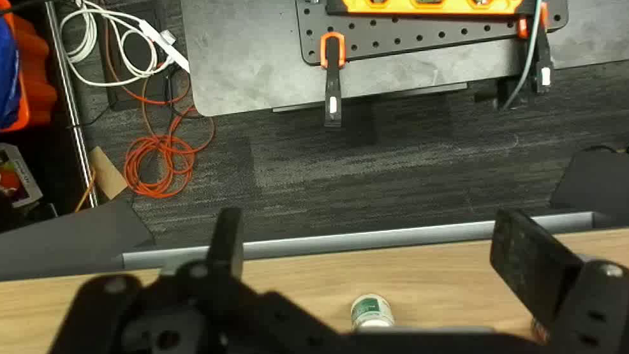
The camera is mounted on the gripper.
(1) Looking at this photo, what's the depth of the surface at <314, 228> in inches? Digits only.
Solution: 63.4
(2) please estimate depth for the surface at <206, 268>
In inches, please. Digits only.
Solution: 4.5
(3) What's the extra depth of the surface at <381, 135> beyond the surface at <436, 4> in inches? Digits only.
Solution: 40.0
